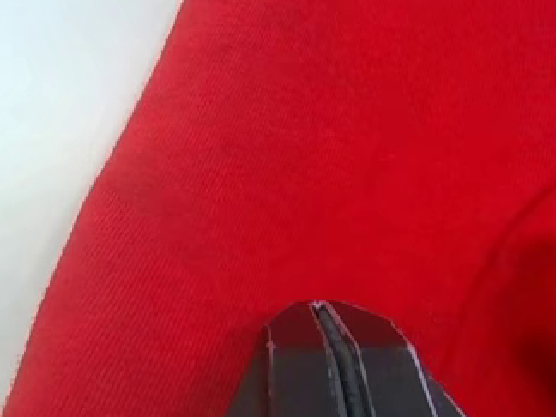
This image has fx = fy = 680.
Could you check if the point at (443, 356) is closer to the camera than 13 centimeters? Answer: yes
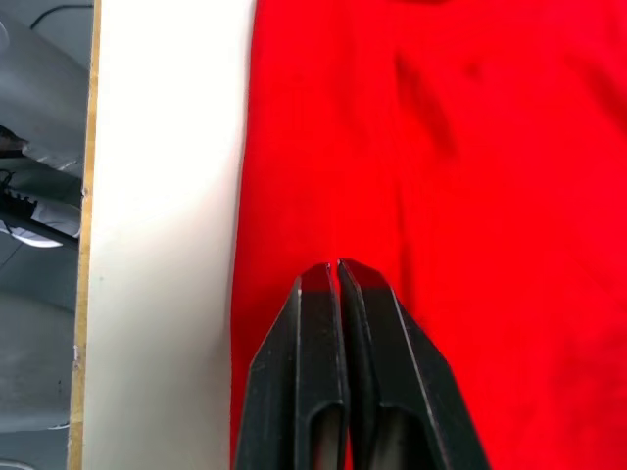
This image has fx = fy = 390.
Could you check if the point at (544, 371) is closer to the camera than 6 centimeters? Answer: no
